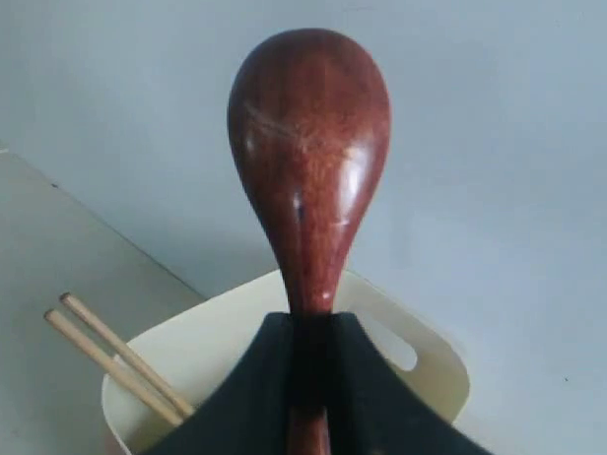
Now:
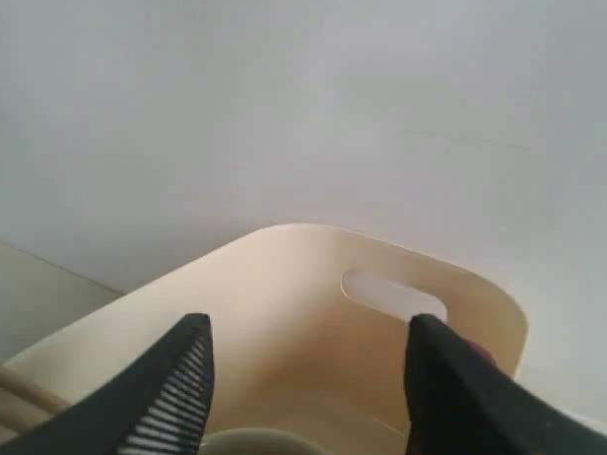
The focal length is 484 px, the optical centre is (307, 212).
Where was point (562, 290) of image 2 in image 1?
[502, 366]
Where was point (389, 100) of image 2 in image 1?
[415, 201]
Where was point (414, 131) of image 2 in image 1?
[427, 227]
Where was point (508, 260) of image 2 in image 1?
[471, 335]
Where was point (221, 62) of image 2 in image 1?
hidden
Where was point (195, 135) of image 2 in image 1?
hidden
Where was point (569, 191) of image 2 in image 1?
[523, 303]
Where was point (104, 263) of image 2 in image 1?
[154, 238]
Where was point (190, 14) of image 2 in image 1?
hidden
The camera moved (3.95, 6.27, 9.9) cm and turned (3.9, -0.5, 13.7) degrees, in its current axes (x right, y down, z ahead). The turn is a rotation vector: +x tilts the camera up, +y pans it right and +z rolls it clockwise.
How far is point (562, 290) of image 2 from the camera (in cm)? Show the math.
Same point in image 1: (502, 366)
Lens distortion: small
Without the rotation = (502, 366) rotated by (-3.9, 0.5, -13.7) degrees = (547, 351)
Disparity in y = 351 - 290 = 61 px
Pixels from centre = 351 - 212 = 139 px
Depth = (focal length × move down - pixels from centre × move ahead) / disparity = (484 × 6.27 - 139 × 9.9) / 61 = (3034.68 - 1376.1) / 61 = 1658.58 / 61 = 27.2 cm
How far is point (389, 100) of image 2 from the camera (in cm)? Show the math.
Same point in image 1: (415, 201)
Lens distortion: small
Without the rotation = (415, 201) rotated by (-3.9, 0.5, -13.7) degrees = (418, 208)
Disparity in y = 208 - 100 = 108 px
Pixels from centre = 208 - 212 = -4 px
Depth = (focal length × move down - pixels from centre × move ahead) / disparity = (484 × 6.27 - (-4) × 9.9) / 108 = (3034.68 - (-39.6)) / 108 = 3074.28 / 108 = 28.5 cm
